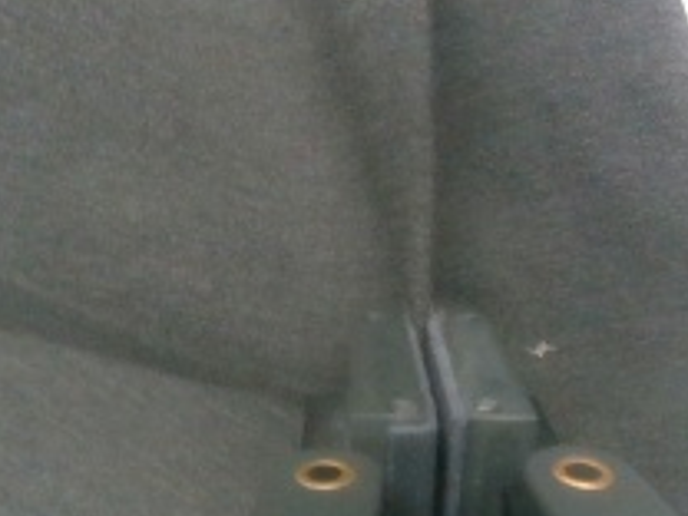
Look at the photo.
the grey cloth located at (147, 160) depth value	6 inches
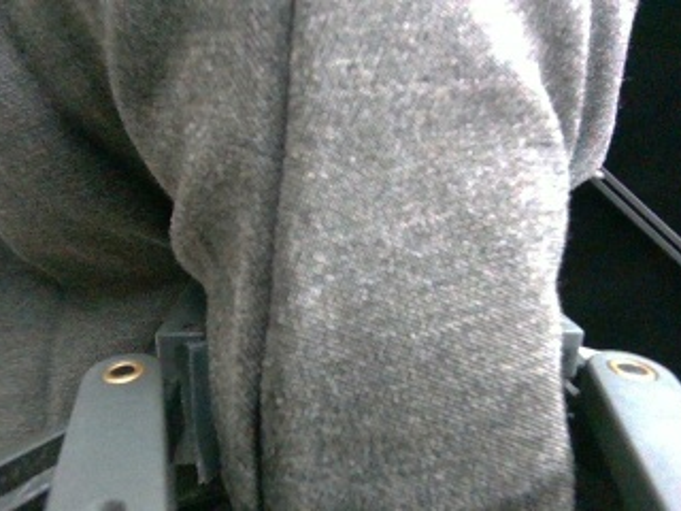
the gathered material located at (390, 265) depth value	2 inches
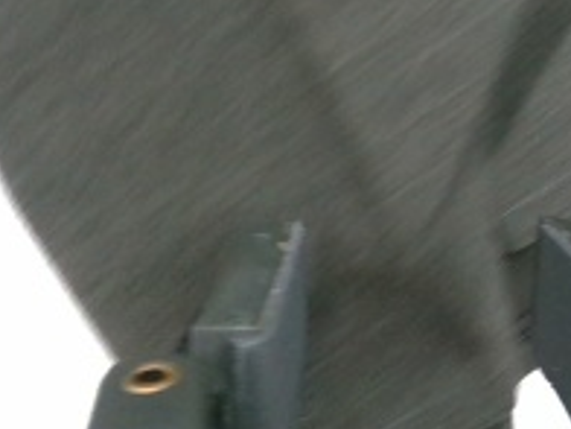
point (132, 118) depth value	6 inches
